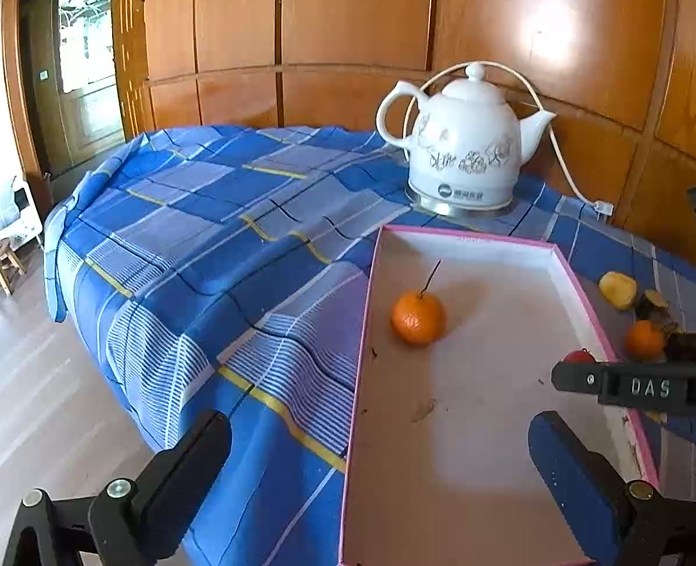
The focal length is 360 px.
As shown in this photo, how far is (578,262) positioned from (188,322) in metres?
0.423

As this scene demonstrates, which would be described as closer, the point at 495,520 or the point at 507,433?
the point at 495,520

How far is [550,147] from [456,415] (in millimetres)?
496

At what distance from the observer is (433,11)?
481mm

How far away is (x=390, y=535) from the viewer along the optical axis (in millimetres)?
155

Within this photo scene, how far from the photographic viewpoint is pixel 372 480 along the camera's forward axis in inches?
7.15

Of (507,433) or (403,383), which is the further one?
(403,383)

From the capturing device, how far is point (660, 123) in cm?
34.5

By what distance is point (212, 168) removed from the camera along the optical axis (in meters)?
0.613

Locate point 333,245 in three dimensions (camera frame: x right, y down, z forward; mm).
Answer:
(-15, -40, 379)

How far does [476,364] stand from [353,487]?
129 mm

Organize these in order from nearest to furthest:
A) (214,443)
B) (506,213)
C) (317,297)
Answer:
(214,443) < (317,297) < (506,213)

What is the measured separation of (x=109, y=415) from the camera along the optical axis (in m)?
0.836

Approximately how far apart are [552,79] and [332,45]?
440 mm

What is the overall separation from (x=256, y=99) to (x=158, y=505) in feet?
3.129

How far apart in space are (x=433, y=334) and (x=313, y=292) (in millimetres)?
111

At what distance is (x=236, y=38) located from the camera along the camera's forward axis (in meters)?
0.749

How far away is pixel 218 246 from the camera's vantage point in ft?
1.206

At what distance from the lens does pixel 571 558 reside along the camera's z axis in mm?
127

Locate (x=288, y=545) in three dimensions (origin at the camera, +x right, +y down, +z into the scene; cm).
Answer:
(-3.7, 14.5, 15.8)

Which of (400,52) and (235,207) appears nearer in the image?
(235,207)

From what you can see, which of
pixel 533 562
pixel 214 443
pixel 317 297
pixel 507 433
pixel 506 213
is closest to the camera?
pixel 214 443

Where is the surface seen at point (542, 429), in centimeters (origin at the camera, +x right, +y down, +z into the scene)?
(6.0, 4.5, 9.2)
